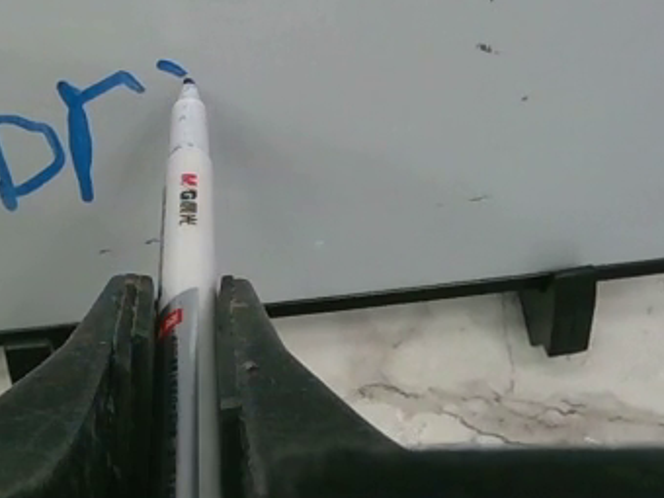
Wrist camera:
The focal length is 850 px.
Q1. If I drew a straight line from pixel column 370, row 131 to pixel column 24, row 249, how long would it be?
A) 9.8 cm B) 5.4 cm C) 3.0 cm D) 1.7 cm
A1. A

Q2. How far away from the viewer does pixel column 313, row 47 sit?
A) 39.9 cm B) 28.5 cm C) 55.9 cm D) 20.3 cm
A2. D

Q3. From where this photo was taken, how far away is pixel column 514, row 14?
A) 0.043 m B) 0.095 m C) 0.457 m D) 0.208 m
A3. D

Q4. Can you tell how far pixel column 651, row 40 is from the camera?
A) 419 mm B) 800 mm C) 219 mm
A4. C

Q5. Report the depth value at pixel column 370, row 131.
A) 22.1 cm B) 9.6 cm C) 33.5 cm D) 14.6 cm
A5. A

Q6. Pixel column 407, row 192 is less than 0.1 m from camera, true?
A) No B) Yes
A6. A

